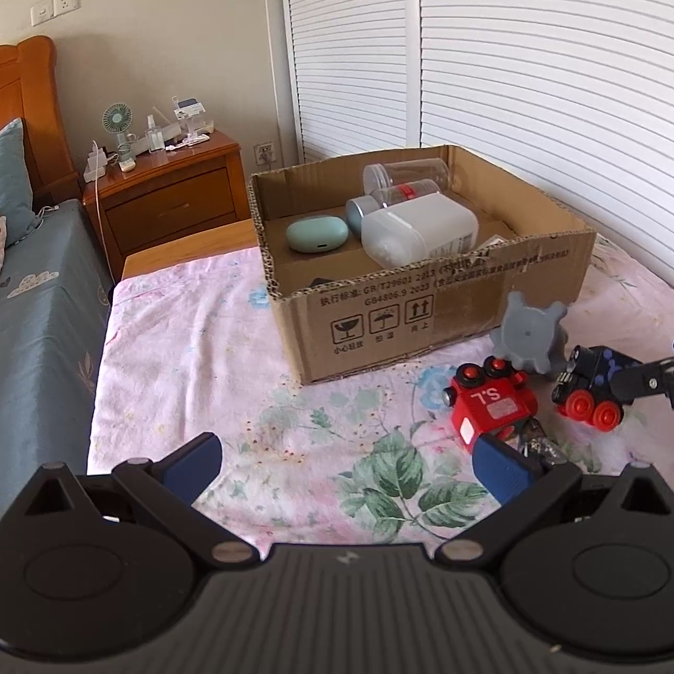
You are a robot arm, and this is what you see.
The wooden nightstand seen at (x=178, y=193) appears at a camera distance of 39 inches.
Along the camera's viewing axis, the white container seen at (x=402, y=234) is 12 inches out.
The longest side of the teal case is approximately 2 inches.
